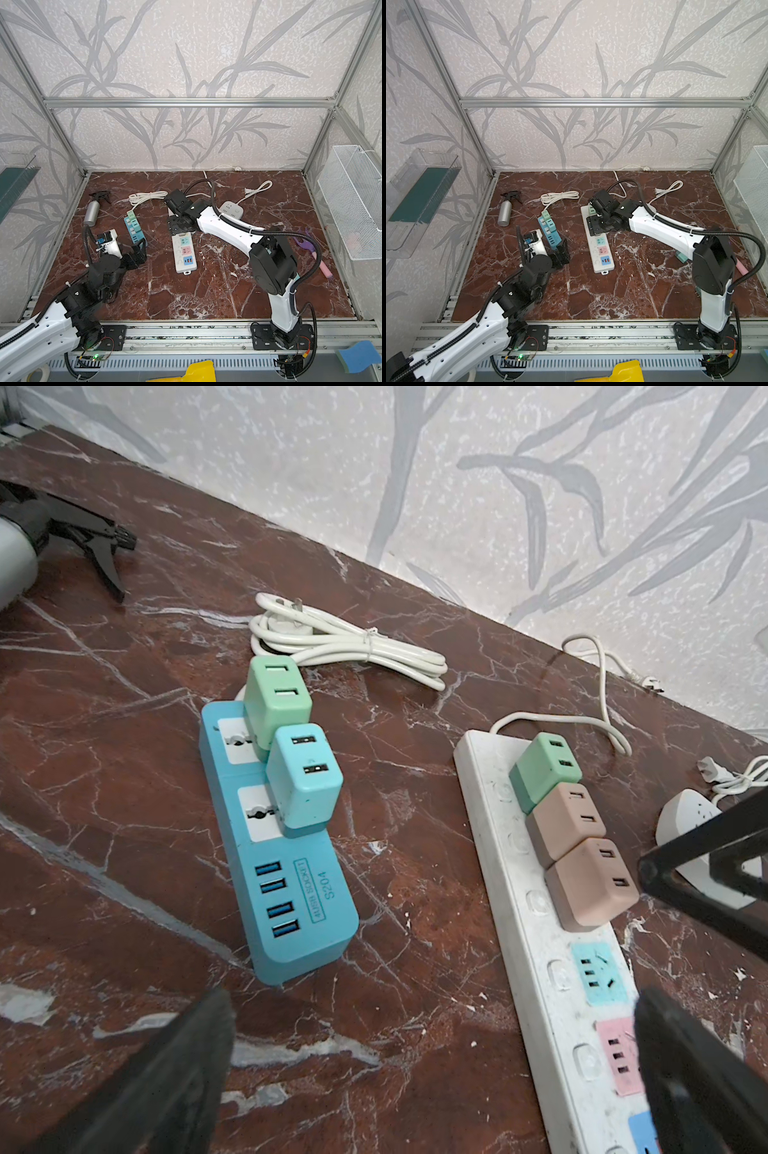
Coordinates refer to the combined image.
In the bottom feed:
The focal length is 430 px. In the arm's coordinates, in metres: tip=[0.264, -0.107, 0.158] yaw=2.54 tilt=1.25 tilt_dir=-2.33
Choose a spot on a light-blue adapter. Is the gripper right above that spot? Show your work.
Light-blue adapter: at (304, 777)
Spot straight below the gripper: (289, 1113)
Gap right in the picture ≈ -0.032 m (measured in the arm's xy plane; from this camera angle, the point appears right of the landing spot)
Gap up in the picture ≈ 0.116 m
Picture right, in the arm's axes = (cos(yaw), sin(yaw)) = (cos(2.54), sin(2.54)) = (-0.824, 0.566)
Picture up, in the arm's axes = (-sin(yaw), cos(yaw)) = (-0.566, -0.824)
Move = gap right × picture right + gap up × picture up = -0.032 × (-0.824, 0.566) + 0.116 × (-0.566, -0.824) = (-0.039, -0.114) m
Goal = tip + move = (0.264, -0.107) + (-0.039, -0.114) = (0.225, -0.221) m
Length of the move = √((-0.039)² + (-0.114)²) = 0.120 m
Lined up (within 0.02 m)? 0.120 ≥ 0.02, so no
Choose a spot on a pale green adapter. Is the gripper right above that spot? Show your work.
Pale green adapter: at (278, 695)
Spot straight below the gripper: (289, 1113)
Gap right in the picture ≈ -0.056 m
Gap up in the picture ≈ 0.161 m
Picture right, in the arm's axes = (cos(yaw), sin(yaw)) = (cos(2.54), sin(2.54)) = (-0.824, 0.566)
Picture up, in the arm's axes = (-sin(yaw), cos(yaw)) = (-0.566, -0.824)
Move = gap right × picture right + gap up × picture up = -0.056 × (-0.824, 0.566) + 0.161 × (-0.566, -0.824) = (-0.045, -0.164) m
Goal = tip + move = (0.264, -0.107) + (-0.045, -0.164) = (0.219, -0.271) m
Length of the move = √((-0.045)² + (-0.164)²) = 0.170 m
Lined up (within 0.02 m)? 0.170 ≥ 0.02, so no
